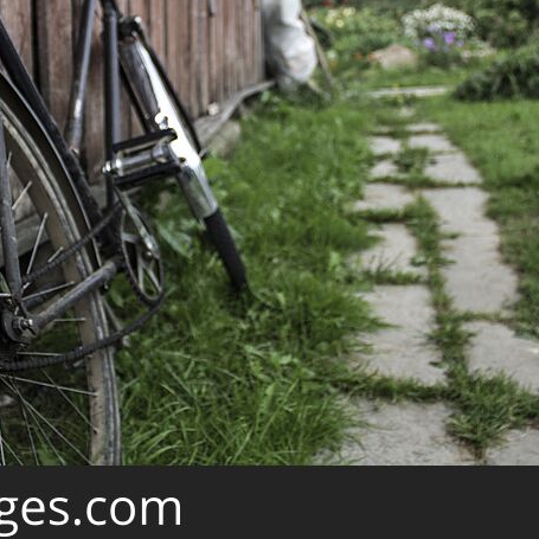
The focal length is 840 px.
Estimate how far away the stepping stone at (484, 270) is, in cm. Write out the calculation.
Edge pixels: (480, 235), (480, 313)
True span ≈ 25.9 cm
Span in the image = 313 − 235 = 78 px
Depth = focal length × true span ÷ span in the image = 840 × 25.9 ÷ 78 = 278.9 cm
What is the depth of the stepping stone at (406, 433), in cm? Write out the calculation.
Edge pixels: (337, 459), (475, 459)
True span ≈ 30.6 cm
Span in the image = 475 − 337 = 138 px
Depth = focal length × true span ÷ span in the image = 840 × 30.6 ÷ 138 = 186.3 cm
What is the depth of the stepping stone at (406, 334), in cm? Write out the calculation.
Edge pixels: (407, 284), (407, 381)
True span ≈ 27.4 cm
Span in the image = 381 − 284 = 97 px
Depth = focal length × true span ÷ span in the image = 840 × 27.4 ÷ 97 = 237.3 cm
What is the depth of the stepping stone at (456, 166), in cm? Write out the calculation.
Edge pixels: (424, 169), (476, 170)
True span ≈ 26.7 cm
Span in the image = √((476 − 424)² + (170 − 169)²) = 52 px
Depth = focal length × true span ÷ span in the image = 840 × 26.7 ÷ 52 = 431.3 cm
